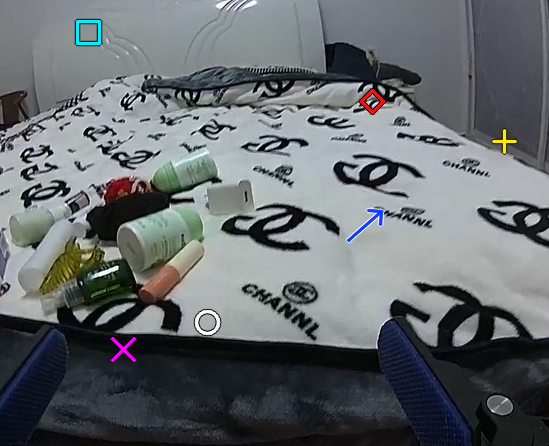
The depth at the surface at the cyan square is 193.9 centimetres.
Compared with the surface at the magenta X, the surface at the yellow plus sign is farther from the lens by 186.3 centimetres.
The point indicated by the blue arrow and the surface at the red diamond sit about 56.0 centimetres from each other.
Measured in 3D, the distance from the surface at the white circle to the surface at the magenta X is 6.4 centimetres.
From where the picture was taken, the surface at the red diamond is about 87.1 centimetres away.
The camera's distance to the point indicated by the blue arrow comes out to 39.7 centimetres.
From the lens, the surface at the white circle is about 26.8 centimetres away.
